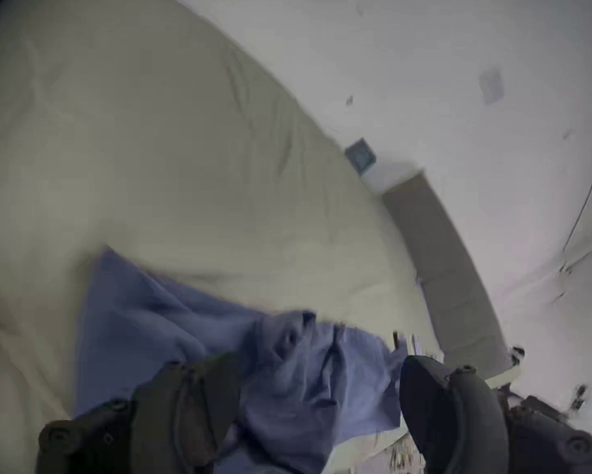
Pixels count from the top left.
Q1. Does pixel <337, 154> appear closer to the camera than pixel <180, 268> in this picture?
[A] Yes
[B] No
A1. [B] No

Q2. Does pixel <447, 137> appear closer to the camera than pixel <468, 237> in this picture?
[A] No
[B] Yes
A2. [B] Yes

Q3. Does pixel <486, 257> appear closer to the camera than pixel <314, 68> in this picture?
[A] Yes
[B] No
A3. [B] No

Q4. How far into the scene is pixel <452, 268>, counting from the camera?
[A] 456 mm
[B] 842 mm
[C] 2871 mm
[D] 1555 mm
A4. [B] 842 mm

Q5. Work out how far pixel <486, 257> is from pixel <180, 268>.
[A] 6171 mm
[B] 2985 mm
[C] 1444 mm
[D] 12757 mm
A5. [B] 2985 mm

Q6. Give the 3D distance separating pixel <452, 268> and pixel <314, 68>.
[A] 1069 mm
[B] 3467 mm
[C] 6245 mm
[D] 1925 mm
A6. [A] 1069 mm

